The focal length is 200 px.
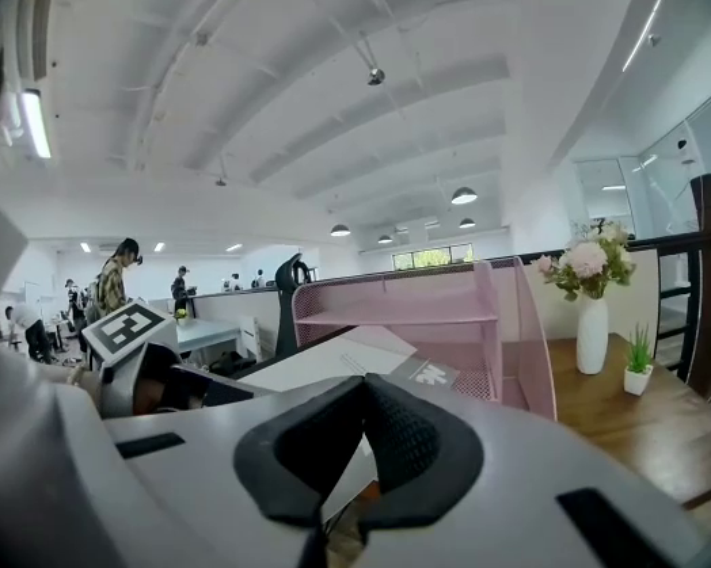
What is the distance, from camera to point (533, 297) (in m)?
0.270

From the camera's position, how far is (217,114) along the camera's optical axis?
2.141 m

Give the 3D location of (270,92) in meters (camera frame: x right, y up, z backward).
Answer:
(-1.167, 2.511, -1.975)

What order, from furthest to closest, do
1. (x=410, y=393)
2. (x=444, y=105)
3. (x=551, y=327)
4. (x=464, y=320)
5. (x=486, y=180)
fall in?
(x=486, y=180), (x=444, y=105), (x=551, y=327), (x=464, y=320), (x=410, y=393)

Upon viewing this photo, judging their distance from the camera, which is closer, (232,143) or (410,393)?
(410,393)

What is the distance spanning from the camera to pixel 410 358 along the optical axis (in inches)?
8.34

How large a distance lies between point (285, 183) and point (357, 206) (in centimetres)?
211.0

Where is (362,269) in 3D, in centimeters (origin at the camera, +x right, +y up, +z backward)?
(22.6, 45.8, -624.2)

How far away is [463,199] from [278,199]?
4483 mm

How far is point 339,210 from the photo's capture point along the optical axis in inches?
231.57

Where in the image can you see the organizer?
(451,309)

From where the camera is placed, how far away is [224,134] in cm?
254.4

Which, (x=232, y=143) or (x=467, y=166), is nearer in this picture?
(x=232, y=143)

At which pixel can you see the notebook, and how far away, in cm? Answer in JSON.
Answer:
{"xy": [327, 361], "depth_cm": 19.6}

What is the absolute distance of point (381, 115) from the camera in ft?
8.978

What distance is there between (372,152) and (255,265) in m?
4.293

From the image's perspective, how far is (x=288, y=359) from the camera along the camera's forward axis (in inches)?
7.44

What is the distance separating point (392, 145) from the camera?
3542mm

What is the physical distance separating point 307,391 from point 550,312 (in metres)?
0.779
